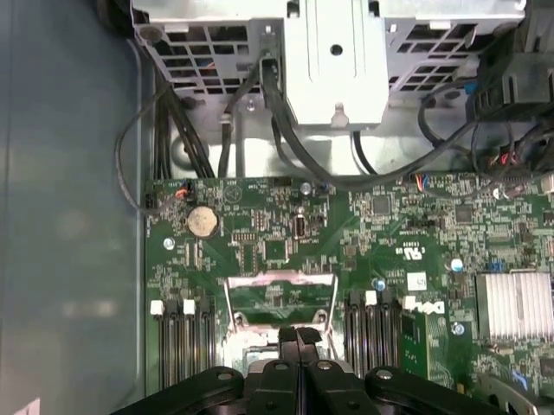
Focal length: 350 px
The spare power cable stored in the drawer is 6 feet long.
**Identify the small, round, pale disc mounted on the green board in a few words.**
A coin cell battery

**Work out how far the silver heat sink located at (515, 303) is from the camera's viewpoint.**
8.9 in

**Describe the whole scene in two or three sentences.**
A green circuit board full of small electronic components sits inside a metal computer chassis, seen from above. Black cables run across the top of the board in front of vented metal parts, and a plain grey panel fills the left side. A black gripper reaches in from the bottom of the picture.

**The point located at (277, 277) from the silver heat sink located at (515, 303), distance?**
6.2 in

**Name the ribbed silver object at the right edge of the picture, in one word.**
Heatsink

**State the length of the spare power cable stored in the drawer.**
6 feet

